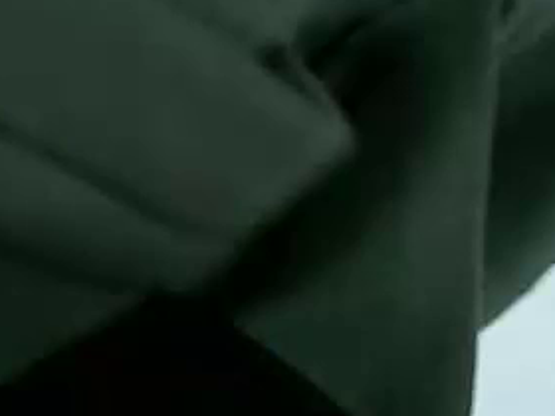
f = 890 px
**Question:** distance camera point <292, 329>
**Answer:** The depth is 0.128 m.

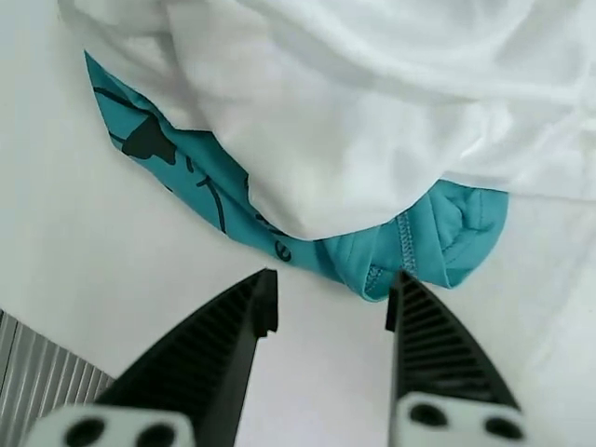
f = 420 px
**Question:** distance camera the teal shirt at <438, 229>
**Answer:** The depth is 0.202 m.

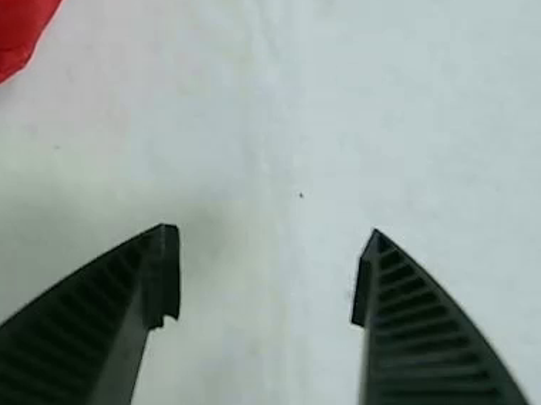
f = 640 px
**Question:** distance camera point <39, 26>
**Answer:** The depth is 0.136 m.

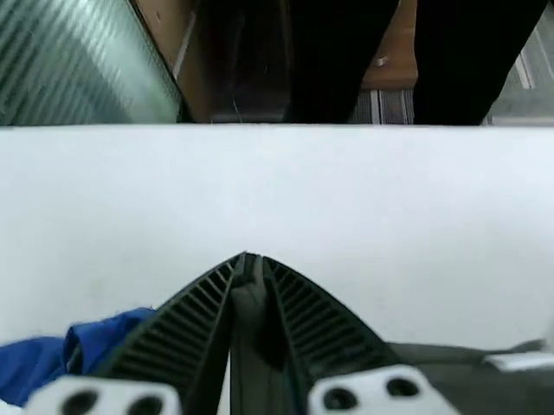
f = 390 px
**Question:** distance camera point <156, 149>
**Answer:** The depth is 0.367 m.

